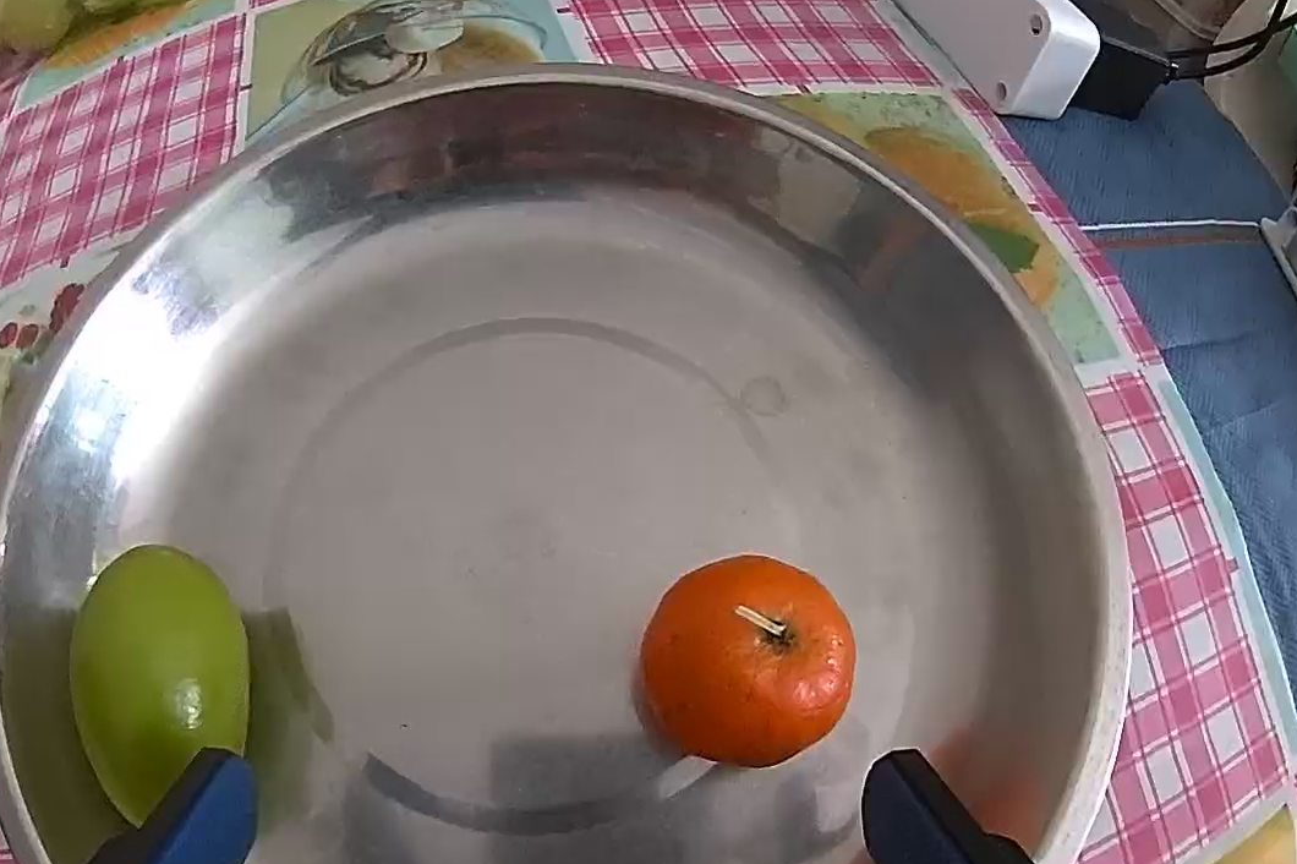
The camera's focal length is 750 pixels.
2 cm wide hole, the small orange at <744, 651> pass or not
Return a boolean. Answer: false
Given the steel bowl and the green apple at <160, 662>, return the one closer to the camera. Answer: the green apple
